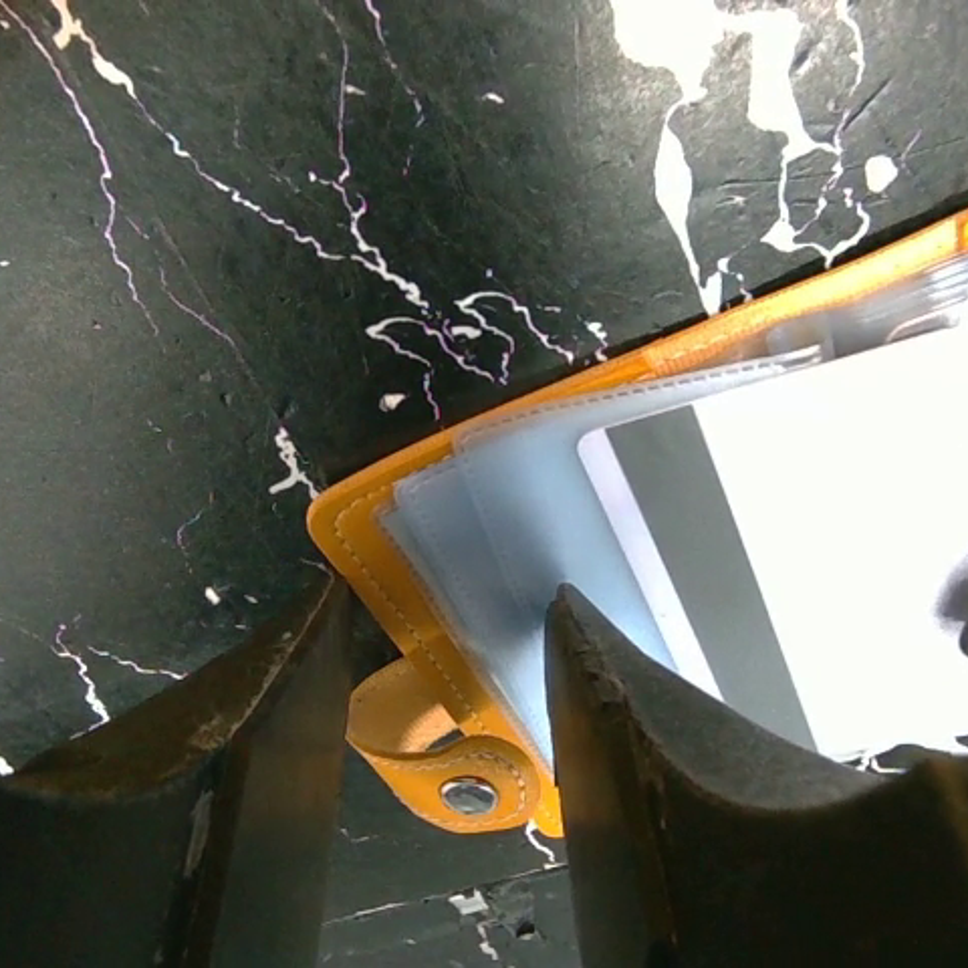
**From the tips of the fingers, how far is it to the card holder at (x=406, y=737)?**
31mm

